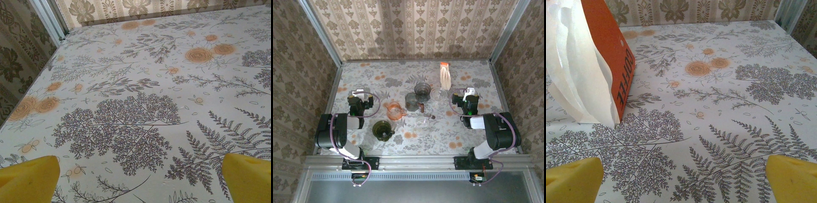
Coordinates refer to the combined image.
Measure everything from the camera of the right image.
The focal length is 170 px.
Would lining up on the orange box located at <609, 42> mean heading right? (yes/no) No
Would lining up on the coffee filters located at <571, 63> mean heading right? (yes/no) No
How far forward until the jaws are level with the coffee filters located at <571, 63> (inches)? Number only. 3.3
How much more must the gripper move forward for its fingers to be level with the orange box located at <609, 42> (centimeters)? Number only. 12.8
